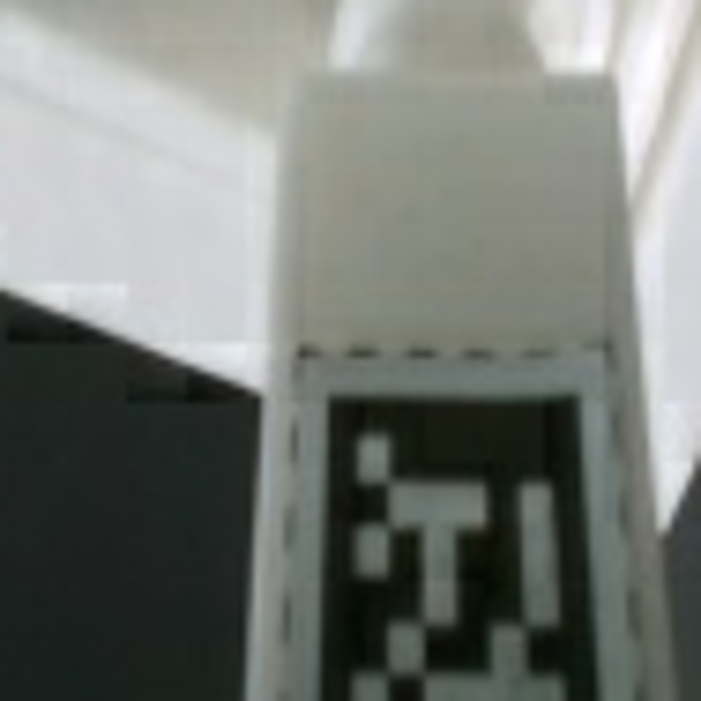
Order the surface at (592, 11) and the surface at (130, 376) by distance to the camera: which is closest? the surface at (592, 11)
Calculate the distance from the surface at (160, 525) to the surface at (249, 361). 5.7 centimetres
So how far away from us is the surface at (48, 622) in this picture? 23.9 centimetres
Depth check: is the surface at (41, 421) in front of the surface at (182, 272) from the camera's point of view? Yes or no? no
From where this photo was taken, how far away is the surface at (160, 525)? 22.9 centimetres
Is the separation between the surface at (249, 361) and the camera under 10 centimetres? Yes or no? no
